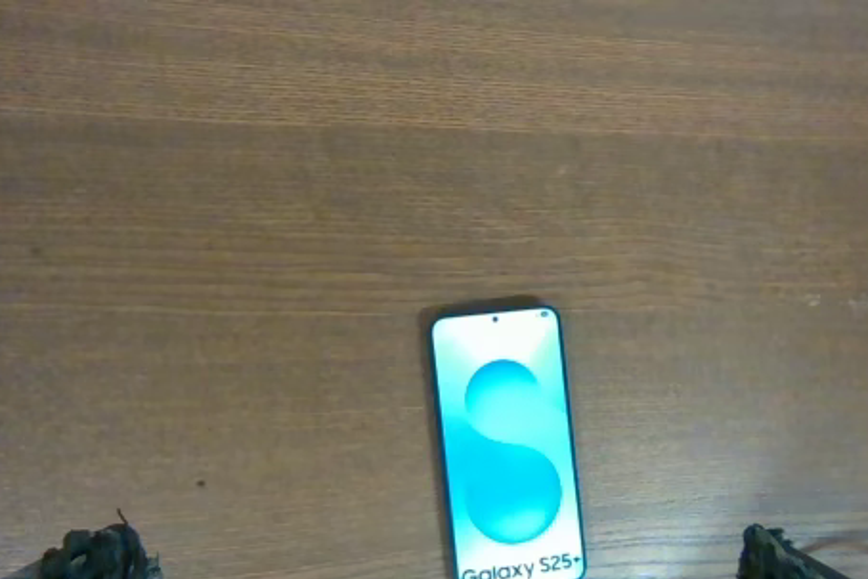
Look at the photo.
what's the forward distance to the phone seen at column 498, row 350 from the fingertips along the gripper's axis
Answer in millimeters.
239
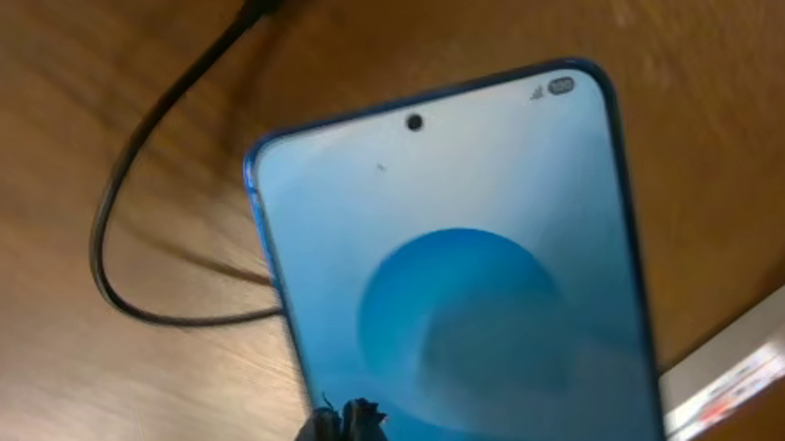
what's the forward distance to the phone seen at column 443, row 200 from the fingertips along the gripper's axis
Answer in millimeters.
37
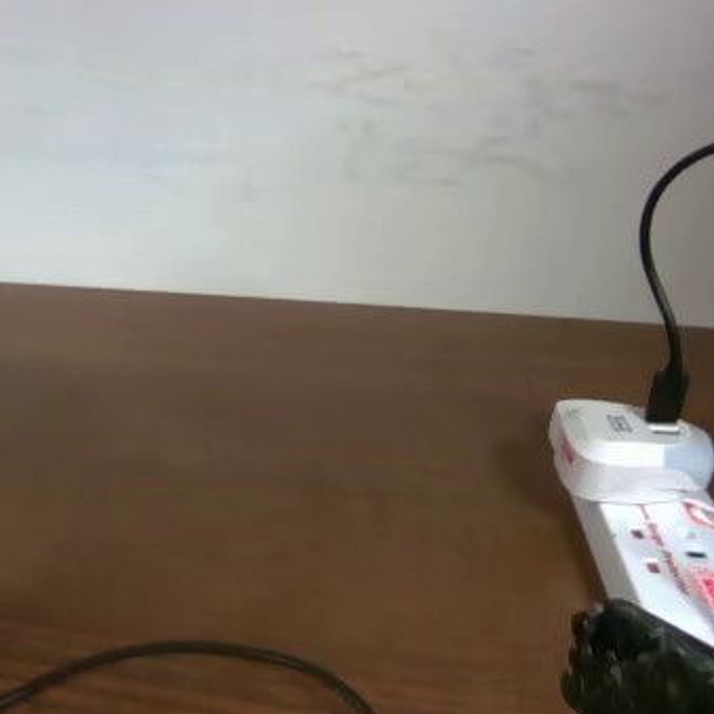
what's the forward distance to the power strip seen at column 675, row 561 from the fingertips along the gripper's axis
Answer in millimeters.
176
